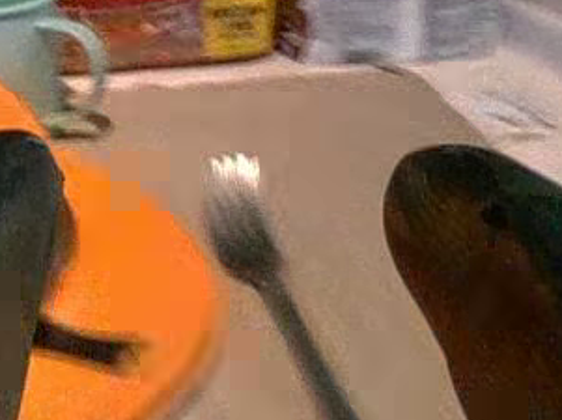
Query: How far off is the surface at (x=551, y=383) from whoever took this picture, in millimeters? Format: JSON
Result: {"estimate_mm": 75}
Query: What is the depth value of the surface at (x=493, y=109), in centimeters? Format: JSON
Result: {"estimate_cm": 45.5}
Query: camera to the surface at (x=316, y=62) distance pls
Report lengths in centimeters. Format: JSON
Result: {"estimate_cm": 51.3}
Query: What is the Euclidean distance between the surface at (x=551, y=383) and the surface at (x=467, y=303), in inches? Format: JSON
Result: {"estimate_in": 0.7}
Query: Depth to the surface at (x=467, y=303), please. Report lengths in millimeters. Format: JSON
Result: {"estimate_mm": 91}
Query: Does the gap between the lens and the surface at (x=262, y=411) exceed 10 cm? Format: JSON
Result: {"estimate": true}
